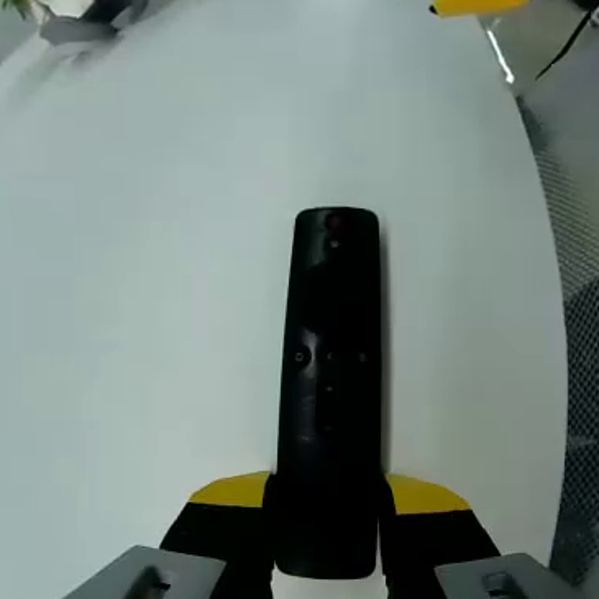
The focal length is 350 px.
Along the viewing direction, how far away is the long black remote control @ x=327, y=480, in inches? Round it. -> About 4 in from the camera.
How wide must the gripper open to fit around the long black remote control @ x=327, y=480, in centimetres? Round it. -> Approximately 3 cm.
